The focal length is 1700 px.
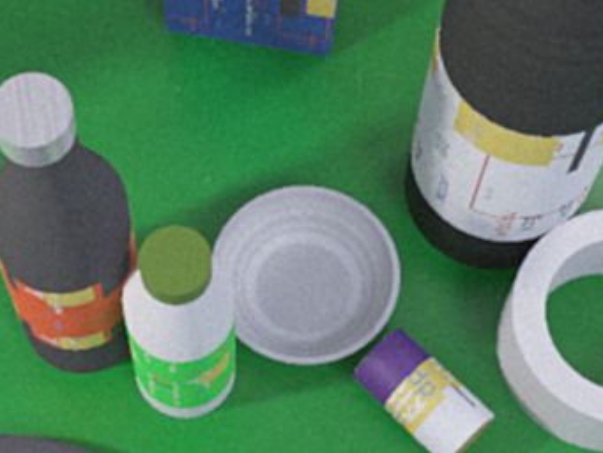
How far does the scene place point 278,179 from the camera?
34.07 inches

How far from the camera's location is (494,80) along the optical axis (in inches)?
26.74

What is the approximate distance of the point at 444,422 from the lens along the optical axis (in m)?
0.788

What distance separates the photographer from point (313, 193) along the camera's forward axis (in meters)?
0.837

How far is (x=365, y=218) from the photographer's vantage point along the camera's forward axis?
83.5 cm

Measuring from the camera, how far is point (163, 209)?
857mm

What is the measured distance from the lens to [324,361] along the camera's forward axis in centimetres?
80.5
